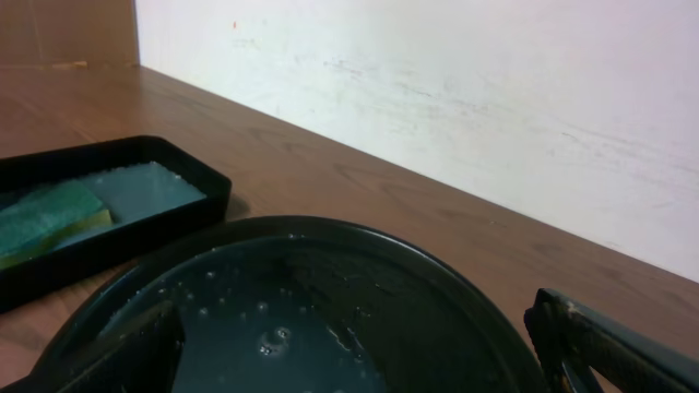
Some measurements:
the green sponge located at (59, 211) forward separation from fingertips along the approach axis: 22.5 cm
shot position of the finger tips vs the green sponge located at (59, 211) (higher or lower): lower
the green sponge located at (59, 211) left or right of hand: left
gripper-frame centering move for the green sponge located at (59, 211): left: 27.6 cm, down: 8.3 cm
